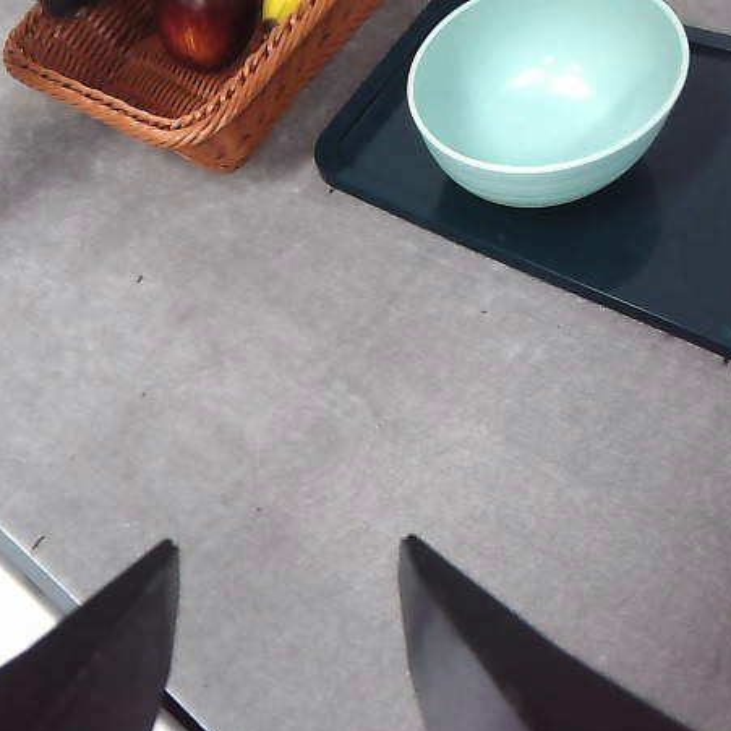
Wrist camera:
whats the distance to the bowl @ 548,89 from the gripper fingers
Use mm.
The distance separating the bowl @ 548,89 from the fingertips is 350 mm.

How far apart sideways are the gripper tips and the basket @ 175,89, and in what direction? Use mm.
To be in line with the basket @ 175,89, the fingertips should slide 72 mm to the left.

I need the approach-axis distance from the fingertips to the basket @ 175,89. Use mm.
The axial distance from the jaws to the basket @ 175,89 is 414 mm.

